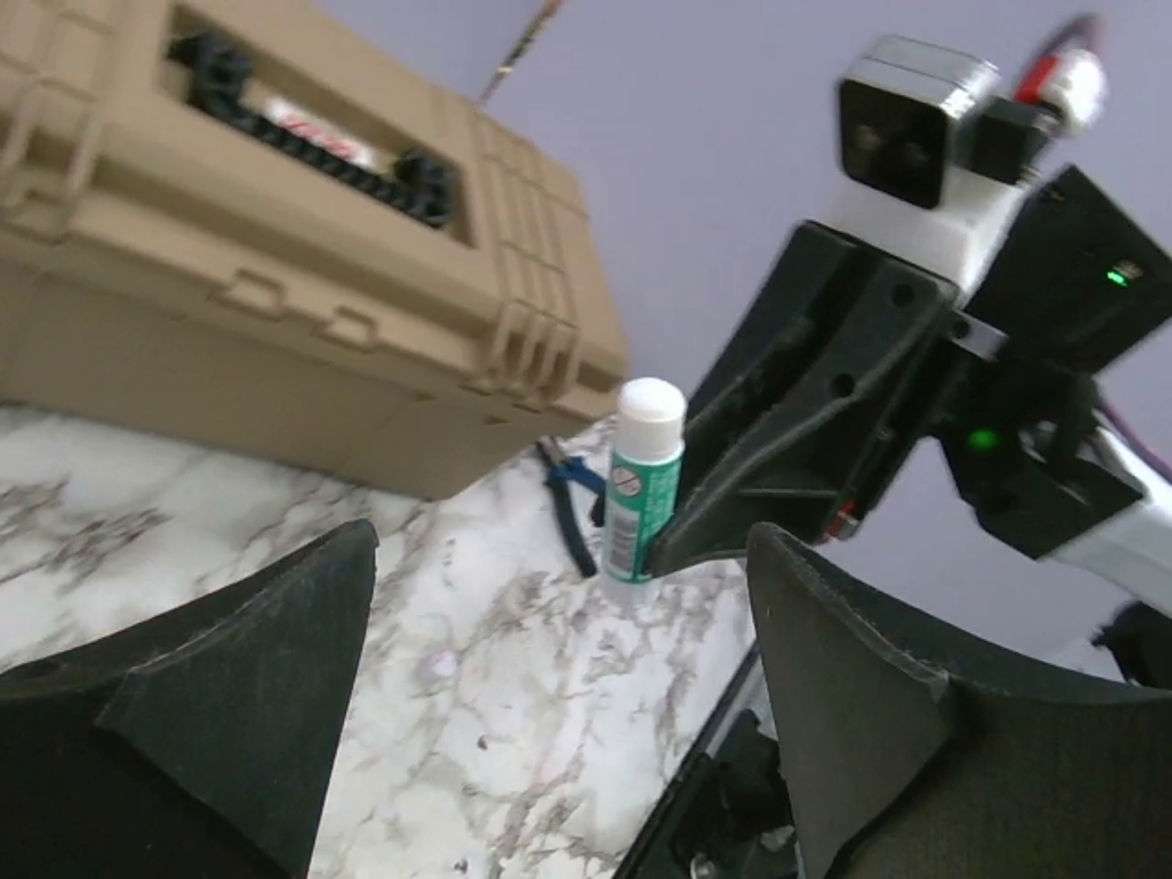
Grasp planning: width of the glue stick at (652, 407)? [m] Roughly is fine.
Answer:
0.02m
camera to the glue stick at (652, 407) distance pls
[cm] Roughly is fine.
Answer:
18cm
